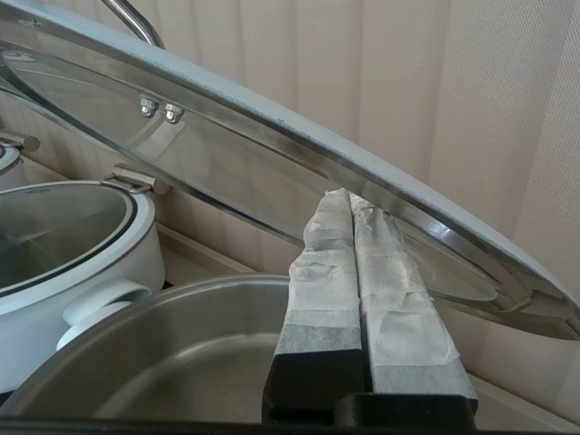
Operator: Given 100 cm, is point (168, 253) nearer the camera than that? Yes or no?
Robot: yes
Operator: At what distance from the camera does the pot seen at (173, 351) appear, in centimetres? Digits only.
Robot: 39.7
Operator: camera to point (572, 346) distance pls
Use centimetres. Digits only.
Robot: 31.3
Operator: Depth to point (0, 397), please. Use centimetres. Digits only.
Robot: 41.5
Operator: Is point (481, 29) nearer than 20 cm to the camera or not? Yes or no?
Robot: no
